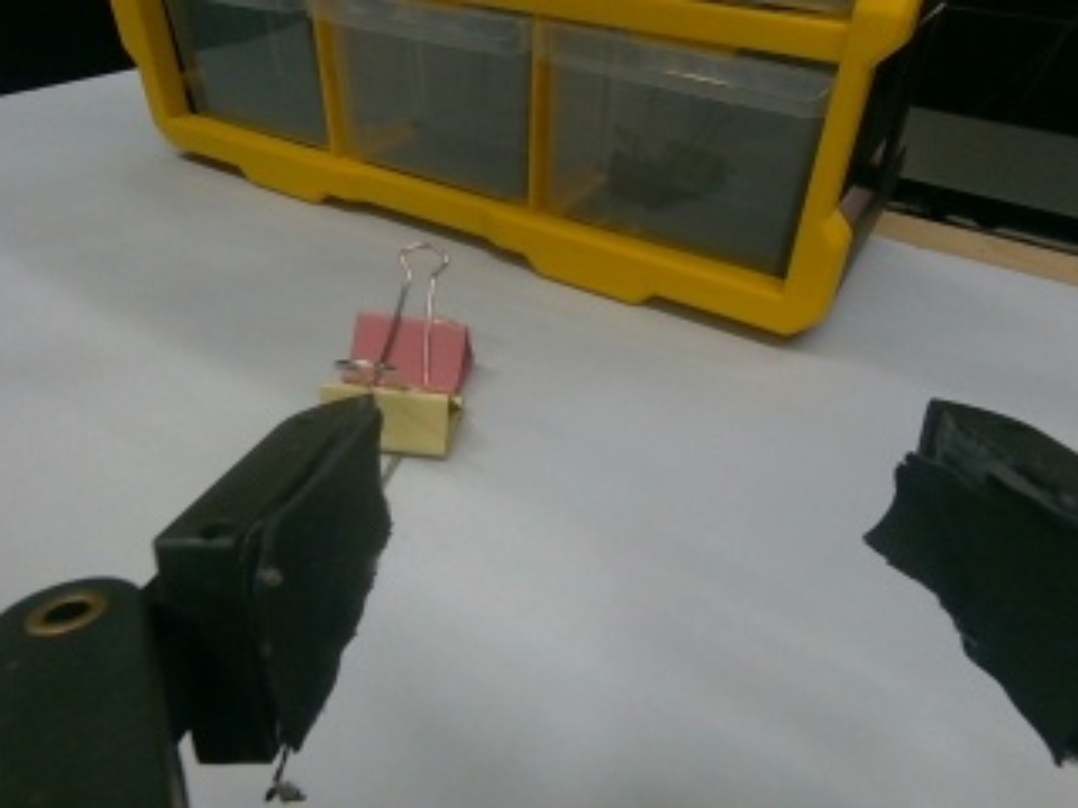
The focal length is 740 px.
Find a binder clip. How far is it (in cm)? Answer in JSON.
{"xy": [405, 365], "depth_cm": 25.9}
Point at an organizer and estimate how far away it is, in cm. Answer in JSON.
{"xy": [645, 139], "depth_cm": 29.2}
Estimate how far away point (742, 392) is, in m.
0.27
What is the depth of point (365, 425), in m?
0.09
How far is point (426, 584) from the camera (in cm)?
19.8
